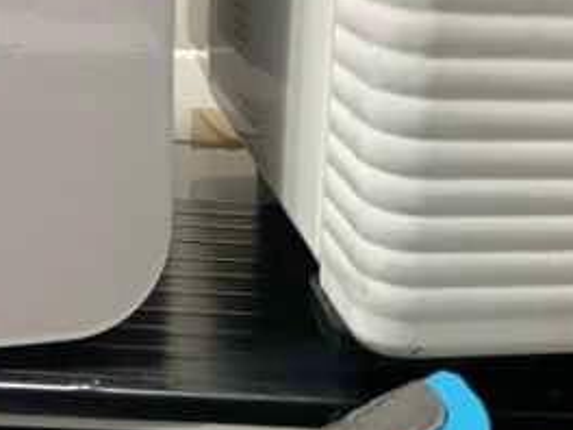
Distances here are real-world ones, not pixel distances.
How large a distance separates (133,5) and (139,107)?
2.6 centimetres

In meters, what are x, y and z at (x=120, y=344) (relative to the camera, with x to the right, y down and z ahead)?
(-0.053, 0.041, 0.310)

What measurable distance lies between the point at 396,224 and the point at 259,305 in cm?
12.3

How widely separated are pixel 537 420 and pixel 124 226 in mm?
130

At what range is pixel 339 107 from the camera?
24.7 cm

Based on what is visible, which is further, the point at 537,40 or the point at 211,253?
the point at 211,253

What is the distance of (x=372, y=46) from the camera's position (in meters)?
0.223

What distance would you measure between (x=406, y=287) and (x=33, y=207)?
0.342 ft

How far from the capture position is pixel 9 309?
27.9cm

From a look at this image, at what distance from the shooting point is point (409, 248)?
23.4 centimetres

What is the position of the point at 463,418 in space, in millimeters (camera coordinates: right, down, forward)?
(23, 26, 123)

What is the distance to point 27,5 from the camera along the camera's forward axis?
0.812ft

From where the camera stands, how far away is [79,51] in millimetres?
254

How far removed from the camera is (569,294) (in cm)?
24.3

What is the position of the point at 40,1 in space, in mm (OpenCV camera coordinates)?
(-60, -52, 247)

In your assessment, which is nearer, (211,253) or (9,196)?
(9,196)

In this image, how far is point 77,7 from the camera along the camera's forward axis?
249 mm

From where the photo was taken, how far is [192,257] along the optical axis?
38.2 centimetres

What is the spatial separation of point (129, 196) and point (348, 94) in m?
0.071

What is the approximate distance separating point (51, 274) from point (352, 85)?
0.103m
